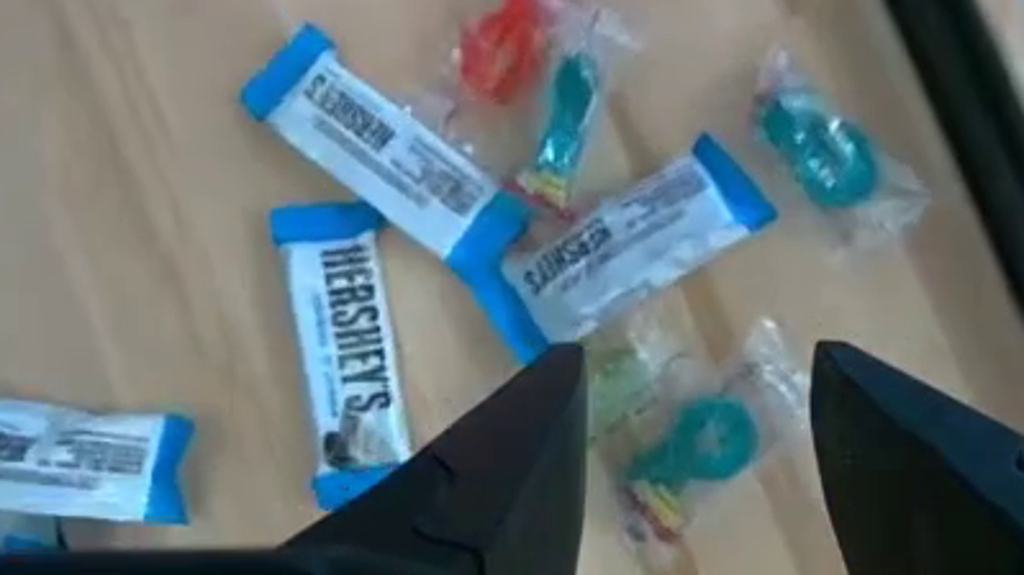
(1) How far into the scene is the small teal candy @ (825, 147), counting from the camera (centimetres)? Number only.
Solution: 25.8
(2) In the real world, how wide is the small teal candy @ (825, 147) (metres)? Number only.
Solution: 0.023
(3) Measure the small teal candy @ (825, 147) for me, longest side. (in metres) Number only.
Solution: 0.041
